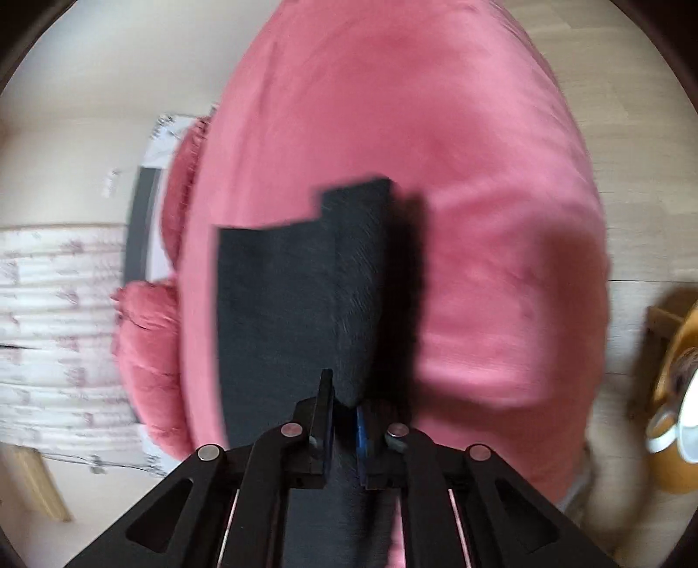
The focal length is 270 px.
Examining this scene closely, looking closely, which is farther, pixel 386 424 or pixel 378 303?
pixel 378 303

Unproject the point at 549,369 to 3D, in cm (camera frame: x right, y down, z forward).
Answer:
(7.0, 2.3, 7.1)

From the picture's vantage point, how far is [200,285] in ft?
1.876

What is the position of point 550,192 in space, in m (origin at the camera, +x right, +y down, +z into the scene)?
(0.073, -0.040, 0.069)

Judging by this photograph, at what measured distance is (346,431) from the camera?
104 mm

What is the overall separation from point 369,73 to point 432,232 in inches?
5.54

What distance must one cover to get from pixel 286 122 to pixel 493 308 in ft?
0.927

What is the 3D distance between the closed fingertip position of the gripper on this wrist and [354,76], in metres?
0.216

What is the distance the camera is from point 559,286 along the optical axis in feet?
0.226

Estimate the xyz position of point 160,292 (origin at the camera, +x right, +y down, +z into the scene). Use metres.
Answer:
(-0.863, -0.048, 1.042)

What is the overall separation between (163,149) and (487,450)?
2.464 m

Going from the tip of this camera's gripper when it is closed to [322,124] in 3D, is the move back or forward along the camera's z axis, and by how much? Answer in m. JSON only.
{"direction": "forward", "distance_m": 0.057}

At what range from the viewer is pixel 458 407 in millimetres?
99

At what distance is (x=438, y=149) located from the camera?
0.348 feet

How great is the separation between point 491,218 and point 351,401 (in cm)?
9.1

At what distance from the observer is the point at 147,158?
4.859 feet

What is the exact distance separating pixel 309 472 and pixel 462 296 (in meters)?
0.084

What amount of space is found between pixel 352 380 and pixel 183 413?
1339 mm

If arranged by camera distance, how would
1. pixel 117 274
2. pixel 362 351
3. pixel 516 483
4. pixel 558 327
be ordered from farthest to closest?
pixel 117 274 → pixel 362 351 → pixel 558 327 → pixel 516 483

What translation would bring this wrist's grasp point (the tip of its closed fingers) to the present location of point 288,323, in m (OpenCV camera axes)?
(-0.039, -0.023, 0.049)

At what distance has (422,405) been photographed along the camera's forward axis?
0.115 metres

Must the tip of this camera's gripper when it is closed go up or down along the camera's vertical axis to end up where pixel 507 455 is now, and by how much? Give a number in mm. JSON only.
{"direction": "down", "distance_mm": 23}

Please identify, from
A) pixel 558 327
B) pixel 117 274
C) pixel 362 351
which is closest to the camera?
pixel 558 327

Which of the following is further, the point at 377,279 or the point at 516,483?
the point at 377,279

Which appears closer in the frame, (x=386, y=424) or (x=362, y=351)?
(x=386, y=424)

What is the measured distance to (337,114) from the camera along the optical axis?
17.1cm

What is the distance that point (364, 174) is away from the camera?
0.482 feet
